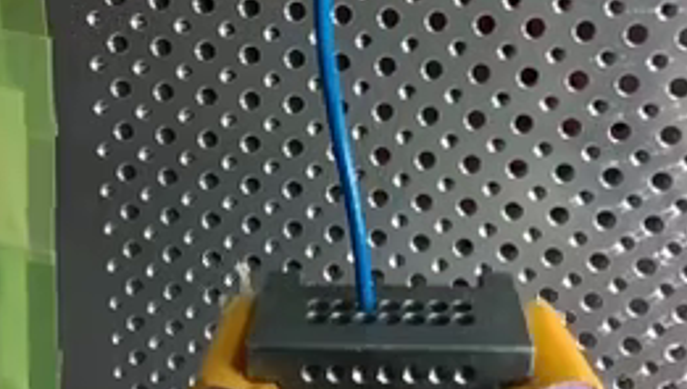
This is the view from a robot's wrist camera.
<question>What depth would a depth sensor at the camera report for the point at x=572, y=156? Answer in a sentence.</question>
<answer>Its depth is about 336 millimetres.</answer>
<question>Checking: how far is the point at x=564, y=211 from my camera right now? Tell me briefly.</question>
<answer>Around 349 millimetres.</answer>
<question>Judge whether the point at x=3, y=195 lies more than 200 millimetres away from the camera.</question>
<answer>yep</answer>
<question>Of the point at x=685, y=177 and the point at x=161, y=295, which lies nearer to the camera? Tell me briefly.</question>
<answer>Should be the point at x=685, y=177.</answer>
